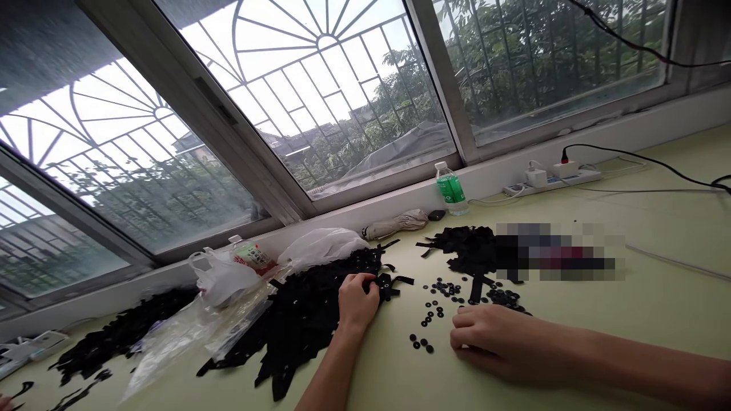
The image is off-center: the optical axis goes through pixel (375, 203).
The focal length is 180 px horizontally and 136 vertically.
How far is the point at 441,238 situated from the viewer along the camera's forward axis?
49.1cm

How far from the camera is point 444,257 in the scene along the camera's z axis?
42.5 cm

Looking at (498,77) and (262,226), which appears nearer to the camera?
(262,226)

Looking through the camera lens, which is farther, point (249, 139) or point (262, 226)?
point (262, 226)

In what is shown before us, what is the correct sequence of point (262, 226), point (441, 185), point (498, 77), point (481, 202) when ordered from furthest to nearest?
point (498, 77)
point (262, 226)
point (481, 202)
point (441, 185)

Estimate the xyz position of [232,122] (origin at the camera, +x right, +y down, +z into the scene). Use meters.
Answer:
(-0.483, -0.365, 0.617)

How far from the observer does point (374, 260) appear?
1.645 feet

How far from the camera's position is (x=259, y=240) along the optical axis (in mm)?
674

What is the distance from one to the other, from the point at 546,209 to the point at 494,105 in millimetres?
1561

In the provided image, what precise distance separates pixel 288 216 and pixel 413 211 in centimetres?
48.5

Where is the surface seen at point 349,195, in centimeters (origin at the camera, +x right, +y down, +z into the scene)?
(-10.6, -4.1, 75.0)

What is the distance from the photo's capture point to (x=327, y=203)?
77.2 cm

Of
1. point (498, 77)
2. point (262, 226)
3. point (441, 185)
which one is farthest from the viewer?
point (498, 77)

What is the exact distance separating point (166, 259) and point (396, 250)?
1091 mm

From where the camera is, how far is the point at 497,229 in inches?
17.14

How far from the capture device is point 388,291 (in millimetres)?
373

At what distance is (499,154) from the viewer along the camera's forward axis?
27.09 inches

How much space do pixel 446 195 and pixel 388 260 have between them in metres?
0.309

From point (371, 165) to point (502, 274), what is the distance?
759 millimetres

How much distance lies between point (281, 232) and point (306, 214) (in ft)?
0.432

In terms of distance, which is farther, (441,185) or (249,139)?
(249,139)

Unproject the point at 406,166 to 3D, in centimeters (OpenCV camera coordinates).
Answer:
(14.0, -22.8, 84.3)

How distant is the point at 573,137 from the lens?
61.0 cm
